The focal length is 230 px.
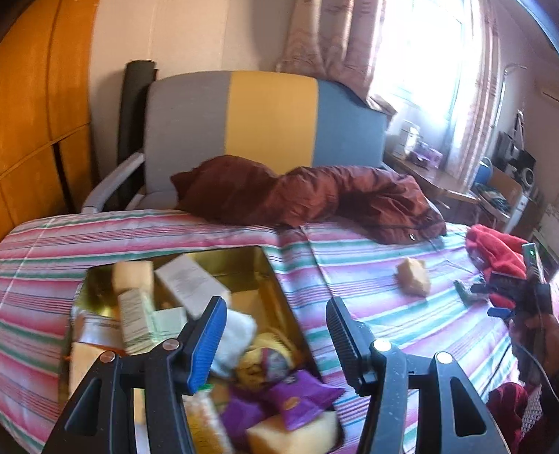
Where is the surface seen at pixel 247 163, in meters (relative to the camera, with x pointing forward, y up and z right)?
(0.445, 0.131, -0.064)

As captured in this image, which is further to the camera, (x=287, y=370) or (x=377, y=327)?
(x=377, y=327)

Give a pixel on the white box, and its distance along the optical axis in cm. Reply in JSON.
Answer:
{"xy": [193, 283], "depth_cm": 23.5}

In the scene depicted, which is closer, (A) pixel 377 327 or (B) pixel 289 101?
(A) pixel 377 327

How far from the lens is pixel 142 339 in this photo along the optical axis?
0.469 ft

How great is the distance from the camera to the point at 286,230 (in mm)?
435

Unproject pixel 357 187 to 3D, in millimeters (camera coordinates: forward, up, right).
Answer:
(463, 86, 168)

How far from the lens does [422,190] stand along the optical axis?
0.934 metres

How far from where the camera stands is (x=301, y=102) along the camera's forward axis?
833 millimetres

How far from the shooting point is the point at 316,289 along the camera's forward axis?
0.318 metres

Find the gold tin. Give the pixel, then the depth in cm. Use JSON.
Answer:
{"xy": [270, 274], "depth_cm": 28.2}

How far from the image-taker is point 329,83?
83.7cm

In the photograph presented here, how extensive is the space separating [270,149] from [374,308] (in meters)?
0.749

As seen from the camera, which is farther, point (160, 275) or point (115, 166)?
point (115, 166)

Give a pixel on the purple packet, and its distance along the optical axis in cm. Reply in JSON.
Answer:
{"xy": [299, 397], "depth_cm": 13.6}

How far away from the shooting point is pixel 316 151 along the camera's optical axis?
36.01 inches

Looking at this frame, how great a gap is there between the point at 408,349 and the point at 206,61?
4.210 feet

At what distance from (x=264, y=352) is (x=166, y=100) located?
3.193 ft

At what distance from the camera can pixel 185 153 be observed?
84.2 cm

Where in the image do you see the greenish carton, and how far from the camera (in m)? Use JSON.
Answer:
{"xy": [136, 322], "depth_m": 0.155}

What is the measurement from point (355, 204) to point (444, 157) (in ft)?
4.474
